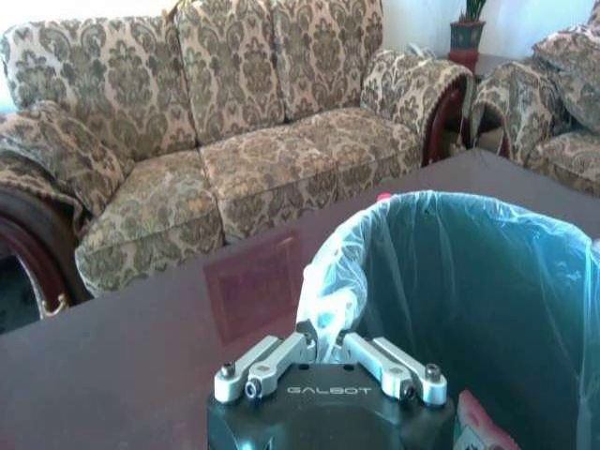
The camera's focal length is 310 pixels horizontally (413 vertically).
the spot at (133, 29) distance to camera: 149.4 centimetres.
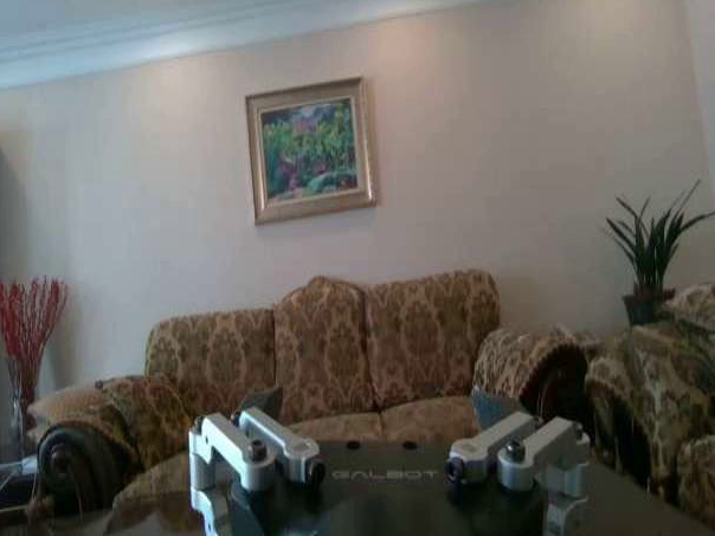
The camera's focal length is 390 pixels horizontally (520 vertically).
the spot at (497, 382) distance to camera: 174.3 centimetres.
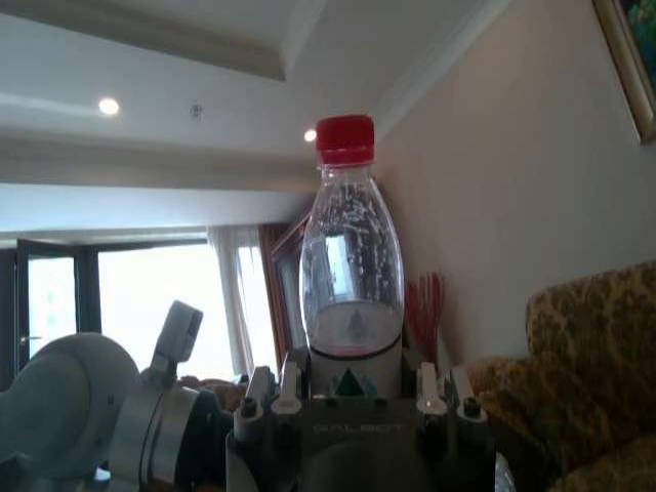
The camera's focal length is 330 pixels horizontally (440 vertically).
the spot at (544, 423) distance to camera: 131.5 centimetres.
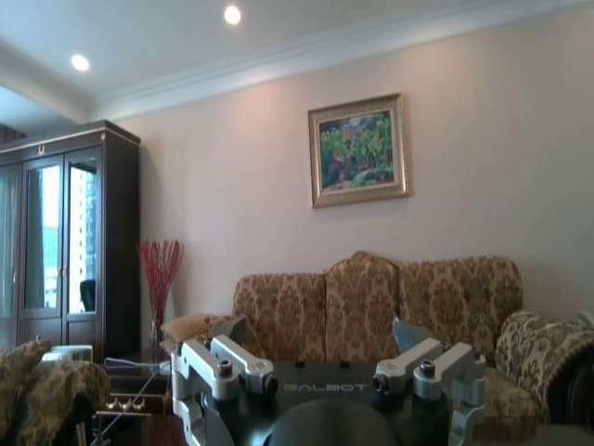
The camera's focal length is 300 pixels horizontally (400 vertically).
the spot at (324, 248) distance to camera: 261.0 centimetres.
